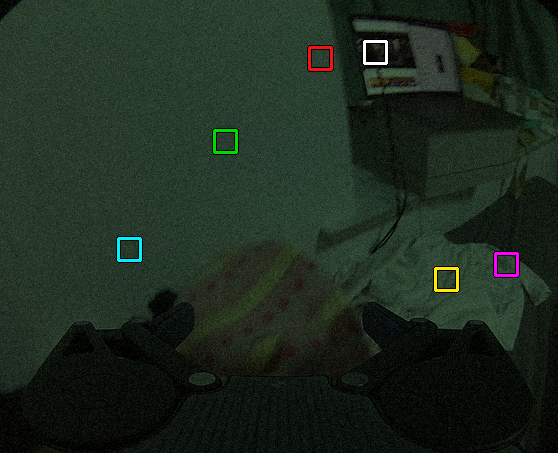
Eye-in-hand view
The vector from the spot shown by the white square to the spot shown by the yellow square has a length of eighteen inches.
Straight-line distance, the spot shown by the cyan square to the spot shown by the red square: fourteen inches.
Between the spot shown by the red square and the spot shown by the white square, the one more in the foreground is the spot shown by the red square.
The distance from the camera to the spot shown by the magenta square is fifteen inches.
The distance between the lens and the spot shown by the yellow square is fourteen inches.
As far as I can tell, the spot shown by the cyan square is thirteen inches from the camera.
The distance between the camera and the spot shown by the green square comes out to twelve inches.
